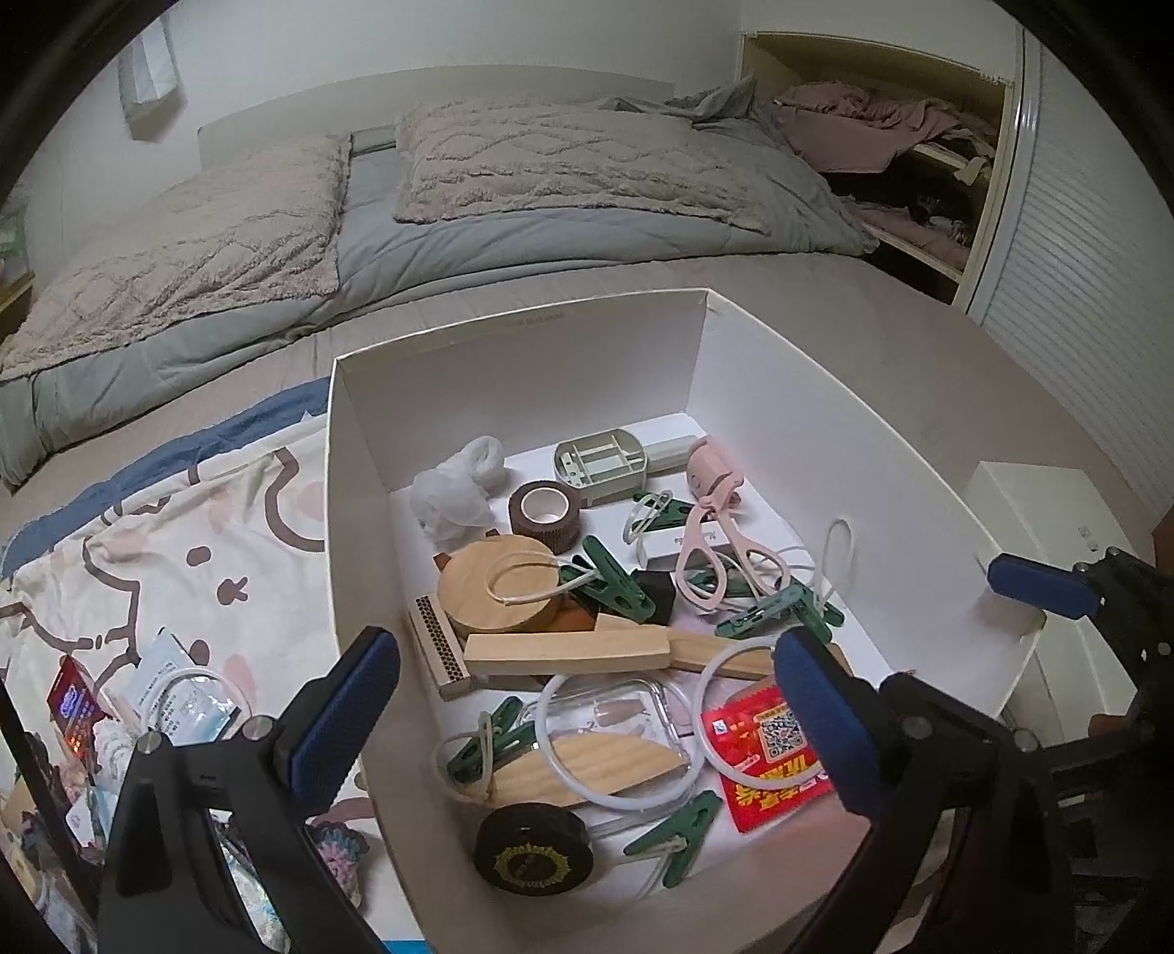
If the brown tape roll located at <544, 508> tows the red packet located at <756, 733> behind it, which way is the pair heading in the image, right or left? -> Left
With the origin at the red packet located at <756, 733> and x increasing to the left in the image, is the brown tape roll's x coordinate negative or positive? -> Positive
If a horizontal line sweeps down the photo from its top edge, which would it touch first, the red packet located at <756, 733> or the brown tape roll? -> The brown tape roll
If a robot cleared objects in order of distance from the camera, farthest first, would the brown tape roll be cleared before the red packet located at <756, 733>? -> Yes
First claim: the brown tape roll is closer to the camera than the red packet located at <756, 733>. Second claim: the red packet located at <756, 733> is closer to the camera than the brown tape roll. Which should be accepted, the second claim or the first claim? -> The second claim
